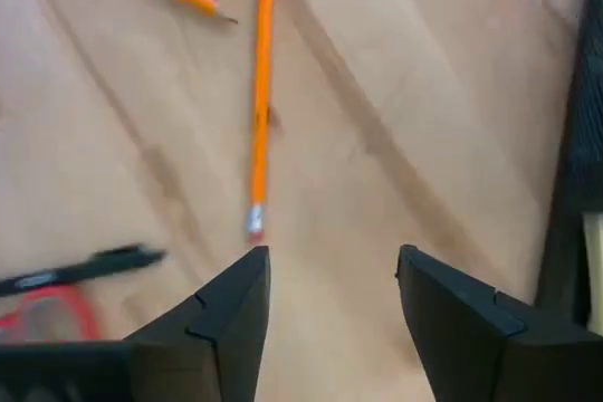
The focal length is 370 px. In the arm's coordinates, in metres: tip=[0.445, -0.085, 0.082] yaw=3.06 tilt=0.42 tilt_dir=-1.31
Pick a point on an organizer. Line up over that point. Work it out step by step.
Organizer: at (593, 123)
Spot straight below the gripper: (351, 240)
Error right in the image ≈ 0.112 m
Error up in the image ≈ 0.056 m
Image right, in the arm's axes = (cos(yaw), sin(yaw)) = (cos(3.06), sin(3.06)) = (-0.997, 0.082)
Image up, in the arm's axes = (-sin(yaw), cos(yaw)) = (-0.082, -0.997)
Move = error right × image right + error up × image up = 0.112 × (-0.997, 0.082) + 0.056 × (-0.082, -0.997) = (-0.116, -0.047) m
New position = tip + move = (0.445, -0.085) + (-0.116, -0.047) = (0.329, -0.132) m
Distance to move = √((-0.116)² + (-0.047)²) = 0.125 m
Lined up already (within 0.02 m)? 0.125 ≥ 0.02, so no
